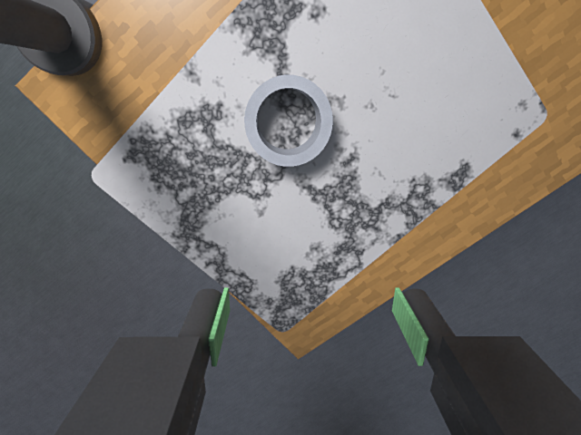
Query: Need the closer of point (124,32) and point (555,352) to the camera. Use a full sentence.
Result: Looking at point (124,32) and point (555,352), the camera sits closer to point (124,32).
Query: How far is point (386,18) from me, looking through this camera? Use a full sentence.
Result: Point (386,18) appears at a camera distance of 1.3 ft.
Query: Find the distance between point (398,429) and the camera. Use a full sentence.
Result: Along the camera's viewing axis, point (398,429) is 6.2 ft out.
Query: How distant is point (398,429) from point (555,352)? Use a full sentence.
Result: The distance of point (555,352) from point (398,429) is about 3.1 ft.
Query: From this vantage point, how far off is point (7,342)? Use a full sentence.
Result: The distance from the camera to point (7,342) is 5.0 ft.
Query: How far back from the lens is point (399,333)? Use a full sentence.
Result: In this image, the depth of point (399,333) is roughly 5.4 ft.
